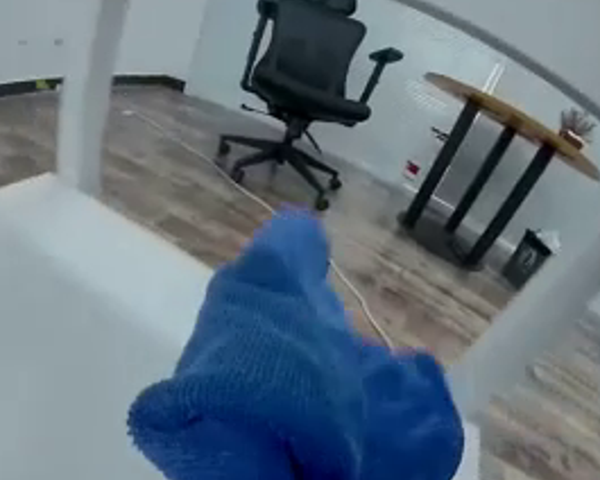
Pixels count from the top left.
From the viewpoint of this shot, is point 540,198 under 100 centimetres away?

No.

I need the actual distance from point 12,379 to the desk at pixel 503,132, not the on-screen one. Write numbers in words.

Two hundred eighteen centimetres.

